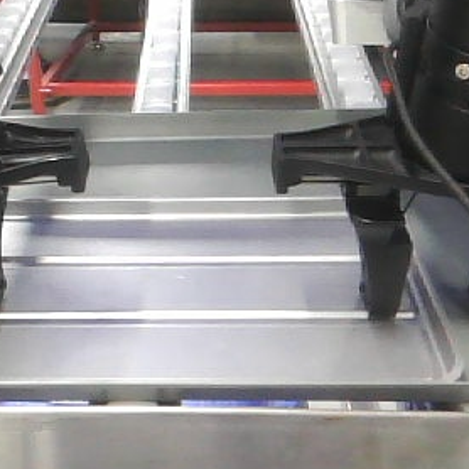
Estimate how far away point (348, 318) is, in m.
0.390
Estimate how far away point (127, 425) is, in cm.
32.1
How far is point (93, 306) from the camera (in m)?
0.401
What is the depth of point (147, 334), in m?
0.382
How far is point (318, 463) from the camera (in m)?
0.329
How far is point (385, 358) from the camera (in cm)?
36.7
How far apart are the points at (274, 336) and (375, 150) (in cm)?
9.8
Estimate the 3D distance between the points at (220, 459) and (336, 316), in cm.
9.9
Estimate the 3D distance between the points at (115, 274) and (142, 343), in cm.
5.3
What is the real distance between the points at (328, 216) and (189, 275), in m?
0.093
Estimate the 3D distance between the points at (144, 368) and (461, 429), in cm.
13.4
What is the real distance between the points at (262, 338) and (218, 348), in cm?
2.2
